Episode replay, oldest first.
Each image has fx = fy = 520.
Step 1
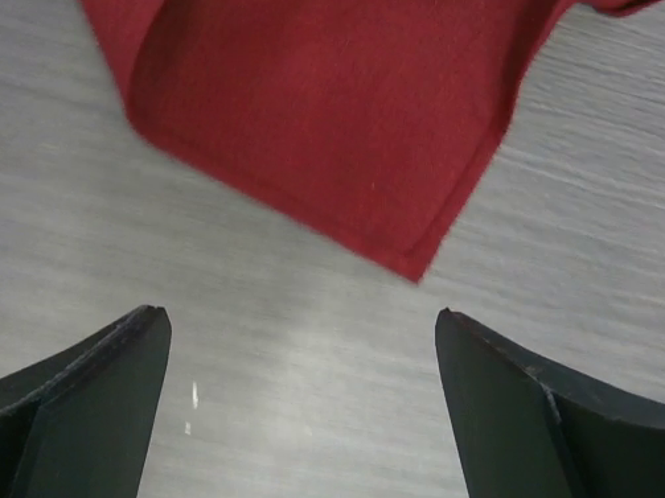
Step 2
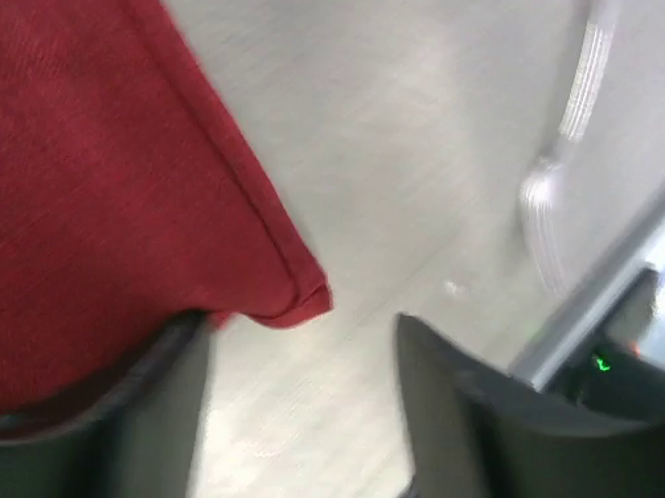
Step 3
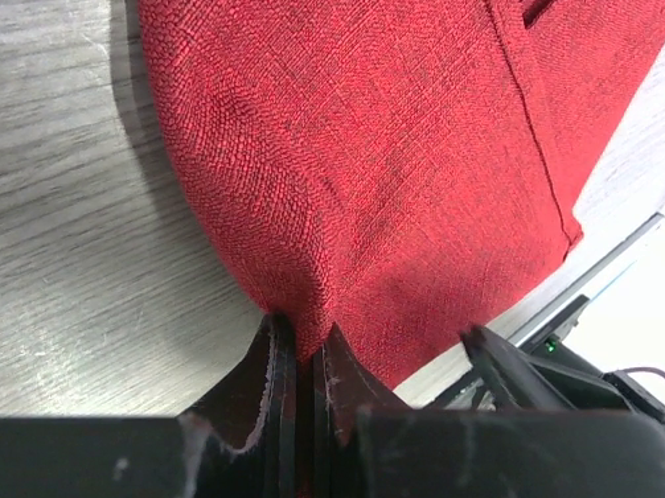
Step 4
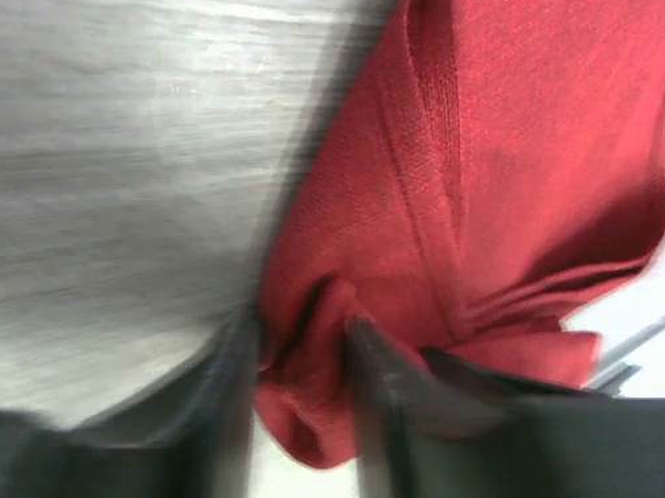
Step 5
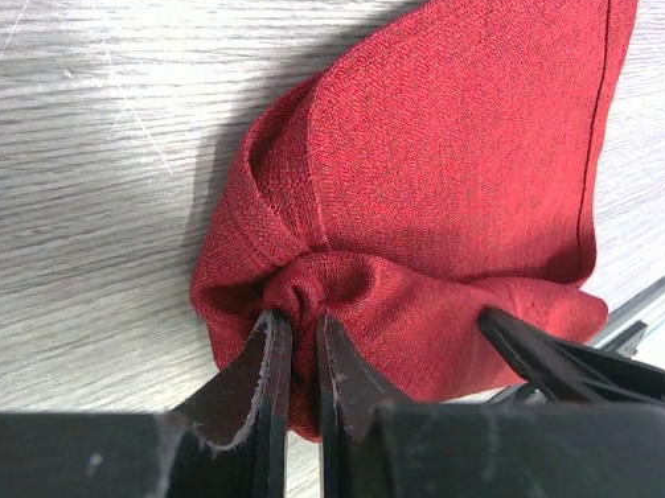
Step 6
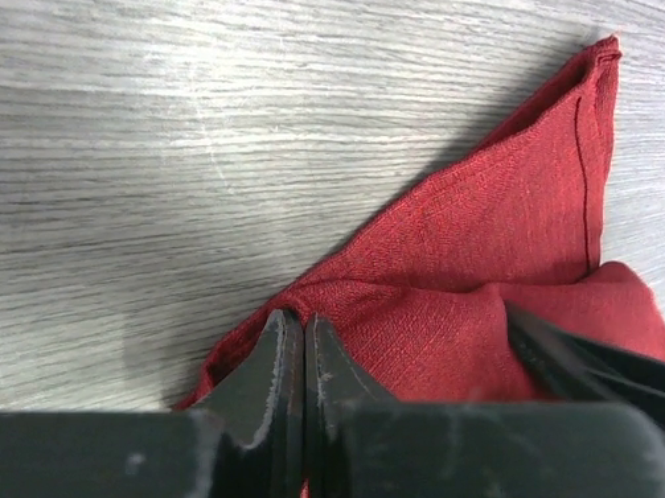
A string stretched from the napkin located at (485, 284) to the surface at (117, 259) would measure 5.8 inches.
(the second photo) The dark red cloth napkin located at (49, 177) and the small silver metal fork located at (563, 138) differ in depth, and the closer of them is the dark red cloth napkin.
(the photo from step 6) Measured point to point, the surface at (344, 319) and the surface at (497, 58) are 3.6 inches apart.
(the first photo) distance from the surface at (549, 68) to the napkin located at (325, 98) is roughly 4.4 inches
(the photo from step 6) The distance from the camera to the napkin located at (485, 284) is 8.3 inches.
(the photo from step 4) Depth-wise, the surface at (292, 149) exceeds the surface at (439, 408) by 2.1 inches.
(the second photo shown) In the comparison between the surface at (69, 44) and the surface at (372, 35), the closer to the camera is the surface at (69, 44).
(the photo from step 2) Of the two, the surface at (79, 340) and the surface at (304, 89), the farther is the surface at (304, 89).
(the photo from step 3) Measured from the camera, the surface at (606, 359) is 30.6 inches away.
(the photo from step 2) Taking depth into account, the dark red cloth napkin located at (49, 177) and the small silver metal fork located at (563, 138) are 9.2 inches apart.
